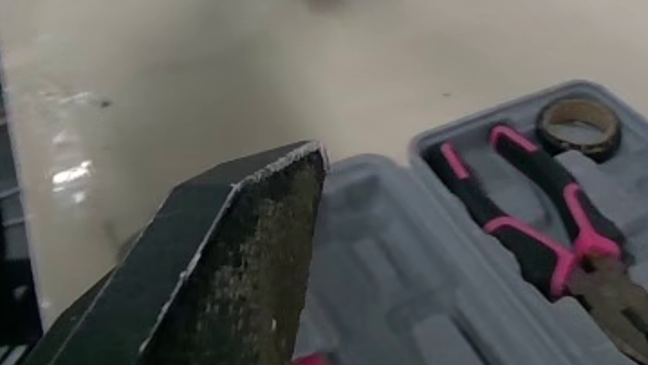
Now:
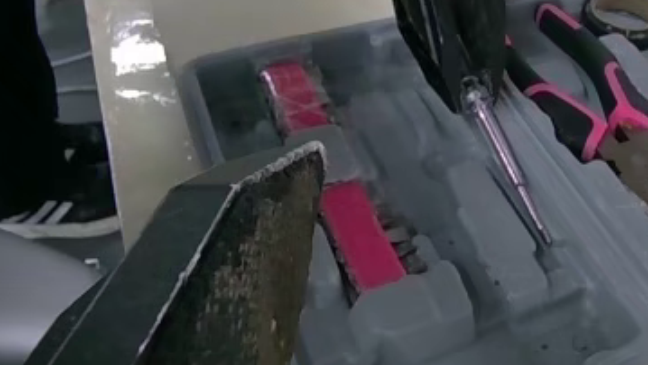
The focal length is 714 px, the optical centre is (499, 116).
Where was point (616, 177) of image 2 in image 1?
[587, 315]
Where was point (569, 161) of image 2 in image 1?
[537, 302]
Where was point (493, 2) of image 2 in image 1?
moved
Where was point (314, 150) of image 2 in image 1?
on the gripper
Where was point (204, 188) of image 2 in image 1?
on the gripper
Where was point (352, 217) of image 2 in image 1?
out of view
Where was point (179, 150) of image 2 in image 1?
hidden
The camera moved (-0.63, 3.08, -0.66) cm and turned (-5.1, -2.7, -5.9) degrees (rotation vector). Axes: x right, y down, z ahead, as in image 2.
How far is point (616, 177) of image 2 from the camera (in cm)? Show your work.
Same point in image 1: (587, 315)
Lens distortion: small
With the camera's turn undone = (587, 315) rotated by (5.1, 2.7, 5.9) degrees = (602, 259)
Parallax in y = 259 - 177 = 82 px
Pixels from centre = 259 - 116 = 143 px
Depth = (focal length · move down - pixels from centre · move ahead) / parallax = (714 · 3.08 - 143 · (-0.66)) / 82 = (2199.12 - (-94.38)) / 82 = 2293.5 / 82 = 28.0 cm
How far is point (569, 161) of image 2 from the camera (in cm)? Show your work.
Same point in image 1: (537, 302)
Lens distortion: small
With the camera's turn undone = (537, 302) rotated by (5.1, 2.7, 5.9) degrees = (554, 241)
Parallax in y = 241 - 161 = 80 px
Pixels from centre = 241 - 116 = 125 px
Depth = (focal length · move down - pixels from centre · move ahead) / parallax = (714 · 3.08 - 125 · (-0.66)) / 80 = (2199.12 - (-82.5)) / 80 = 2281.62 / 80 = 28.5 cm
